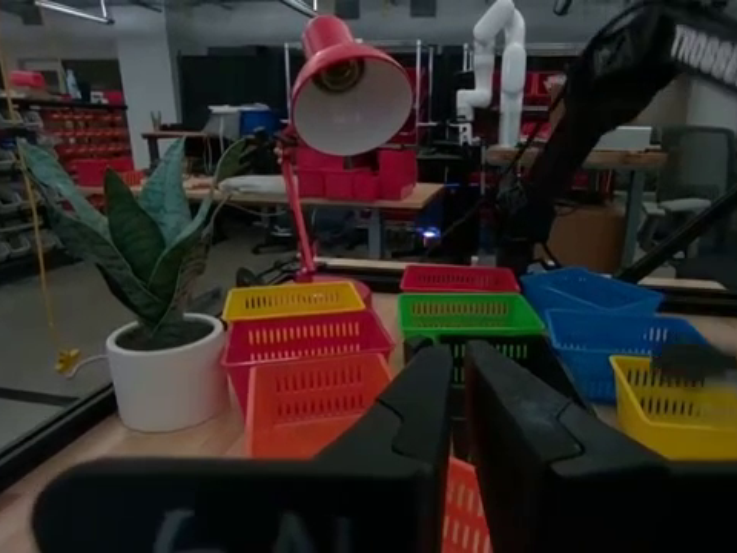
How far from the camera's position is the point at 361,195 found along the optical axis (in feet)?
6.629

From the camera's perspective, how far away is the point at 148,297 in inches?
17.22

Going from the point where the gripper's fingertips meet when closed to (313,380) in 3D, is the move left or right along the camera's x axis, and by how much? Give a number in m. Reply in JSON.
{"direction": "left", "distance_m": 0.070}

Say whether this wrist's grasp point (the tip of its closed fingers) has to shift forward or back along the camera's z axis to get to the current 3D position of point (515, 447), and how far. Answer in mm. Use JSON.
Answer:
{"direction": "back", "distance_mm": 38}

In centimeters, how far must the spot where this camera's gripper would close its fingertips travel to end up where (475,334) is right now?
42.5

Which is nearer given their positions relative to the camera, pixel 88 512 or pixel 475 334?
pixel 88 512

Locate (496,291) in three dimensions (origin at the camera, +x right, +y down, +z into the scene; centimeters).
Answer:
(19.0, 2.2, 71.9)

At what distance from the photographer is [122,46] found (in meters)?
4.566

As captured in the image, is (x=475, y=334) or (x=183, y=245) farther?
(x=475, y=334)

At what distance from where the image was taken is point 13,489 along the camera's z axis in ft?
1.332

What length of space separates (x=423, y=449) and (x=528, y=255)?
0.721 metres

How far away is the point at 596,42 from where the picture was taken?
0.454m

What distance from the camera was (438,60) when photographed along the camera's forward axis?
3.866 m

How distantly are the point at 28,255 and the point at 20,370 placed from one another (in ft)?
7.087

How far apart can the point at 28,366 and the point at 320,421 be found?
9.775 feet

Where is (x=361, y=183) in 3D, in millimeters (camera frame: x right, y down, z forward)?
(-22, -370, 2004)

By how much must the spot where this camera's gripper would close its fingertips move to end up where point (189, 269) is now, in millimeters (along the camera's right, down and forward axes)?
(-174, -26, 338)

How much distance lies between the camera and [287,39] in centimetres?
437.7

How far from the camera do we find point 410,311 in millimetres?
651

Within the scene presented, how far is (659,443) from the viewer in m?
0.324

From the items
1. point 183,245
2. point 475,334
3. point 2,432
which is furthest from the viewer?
point 2,432

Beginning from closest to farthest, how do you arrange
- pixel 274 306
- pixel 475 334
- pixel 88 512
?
pixel 88 512, pixel 475 334, pixel 274 306

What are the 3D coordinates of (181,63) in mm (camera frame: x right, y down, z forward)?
(-1634, -1880, 4586)

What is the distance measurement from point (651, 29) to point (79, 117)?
4.691 metres

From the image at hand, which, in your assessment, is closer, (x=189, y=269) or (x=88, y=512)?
(x=88, y=512)

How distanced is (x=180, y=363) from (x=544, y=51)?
4.101m

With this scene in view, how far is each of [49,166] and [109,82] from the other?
493.5 centimetres
